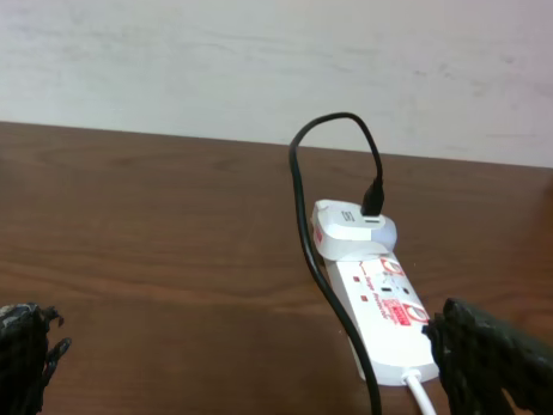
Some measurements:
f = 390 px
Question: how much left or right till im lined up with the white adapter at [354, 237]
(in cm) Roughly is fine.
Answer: Right by 10 cm.

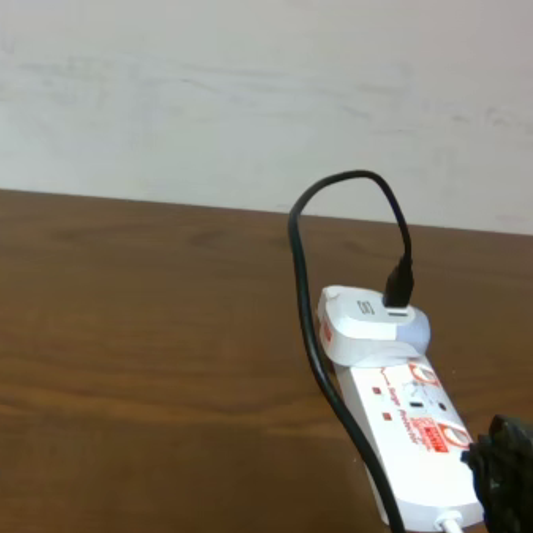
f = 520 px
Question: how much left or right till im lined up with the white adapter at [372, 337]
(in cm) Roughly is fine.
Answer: Right by 10 cm.

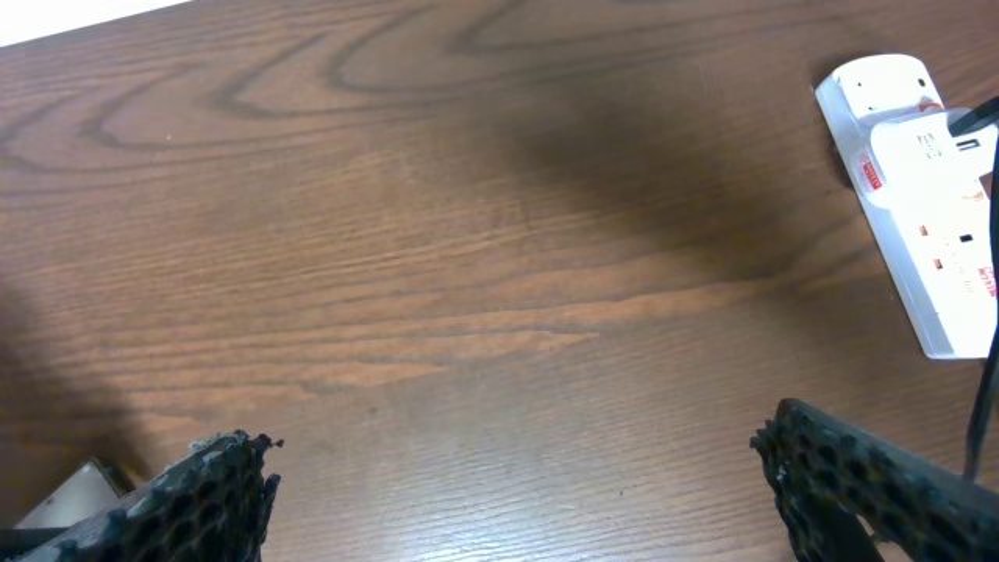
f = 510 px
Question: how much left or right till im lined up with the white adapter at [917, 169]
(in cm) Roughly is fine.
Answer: Right by 25 cm.

